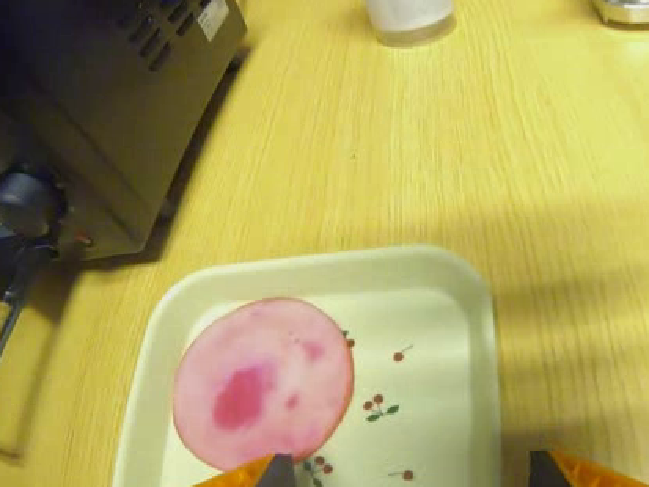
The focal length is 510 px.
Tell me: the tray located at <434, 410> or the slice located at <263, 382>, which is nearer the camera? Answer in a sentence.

Between the tray located at <434, 410> and the slice located at <263, 382>, the one closer to the camera is the tray.

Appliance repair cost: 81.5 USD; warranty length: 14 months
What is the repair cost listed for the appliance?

The listed repair cost is 81.5 USD.

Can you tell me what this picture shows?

A round pink slice that looks like ham lies on a pale tray with a cherry pattern, on a light wood-grain table beside a black appliance that looks like a toaster oven.

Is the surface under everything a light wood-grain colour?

Yes, the surface has a light wood-grain look.

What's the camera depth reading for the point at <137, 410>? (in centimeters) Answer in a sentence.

Relative to the camera, the point at <137, 410> sits at a depth of 20.5 centimeters.

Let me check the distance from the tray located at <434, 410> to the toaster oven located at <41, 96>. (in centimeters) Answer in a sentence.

The direct distance between the tray located at <434, 410> and the toaster oven located at <41, 96> works out to 21.9 centimeters.

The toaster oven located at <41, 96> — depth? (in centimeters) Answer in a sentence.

The toaster oven located at <41, 96> has a depth from the camera of 19.5 centimeters.

